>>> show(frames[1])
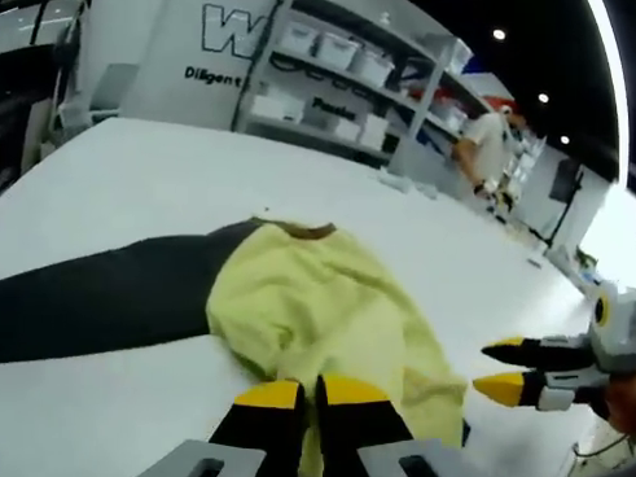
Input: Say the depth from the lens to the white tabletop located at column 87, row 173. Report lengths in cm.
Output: roughly 35.2cm
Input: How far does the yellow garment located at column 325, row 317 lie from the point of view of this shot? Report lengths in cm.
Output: roughly 26.4cm
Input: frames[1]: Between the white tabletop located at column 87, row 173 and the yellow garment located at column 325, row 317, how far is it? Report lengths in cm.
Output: roughly 47.0cm
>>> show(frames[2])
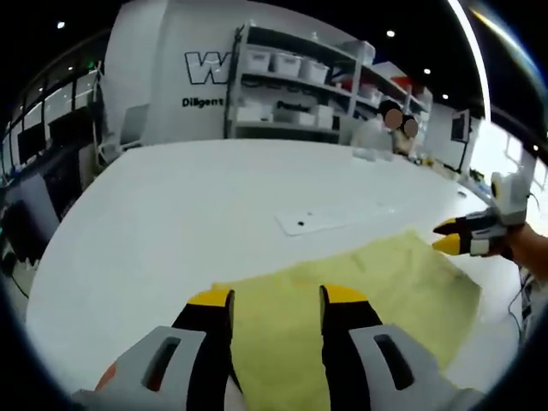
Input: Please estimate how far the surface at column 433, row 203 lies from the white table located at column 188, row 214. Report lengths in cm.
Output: roughly 70.3cm
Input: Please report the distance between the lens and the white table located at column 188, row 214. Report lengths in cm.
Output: roughly 26.4cm
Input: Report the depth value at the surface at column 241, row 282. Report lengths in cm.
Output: roughly 17.4cm
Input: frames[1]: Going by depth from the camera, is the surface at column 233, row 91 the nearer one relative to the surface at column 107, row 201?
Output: no
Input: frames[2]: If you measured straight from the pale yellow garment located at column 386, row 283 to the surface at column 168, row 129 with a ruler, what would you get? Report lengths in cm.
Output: roughly 246.5cm
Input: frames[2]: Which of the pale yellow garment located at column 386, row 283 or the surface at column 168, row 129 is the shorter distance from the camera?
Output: the pale yellow garment located at column 386, row 283
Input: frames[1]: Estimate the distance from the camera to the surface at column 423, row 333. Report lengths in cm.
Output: roughly 29.7cm
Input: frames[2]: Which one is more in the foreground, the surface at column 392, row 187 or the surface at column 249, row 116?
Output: the surface at column 392, row 187
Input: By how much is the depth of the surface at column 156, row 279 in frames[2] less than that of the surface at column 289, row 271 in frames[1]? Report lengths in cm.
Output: 16.5cm
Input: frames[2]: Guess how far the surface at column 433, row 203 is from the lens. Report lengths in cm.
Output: roughly 45.5cm
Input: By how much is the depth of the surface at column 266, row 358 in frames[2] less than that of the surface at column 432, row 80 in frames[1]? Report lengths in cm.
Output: 201.1cm
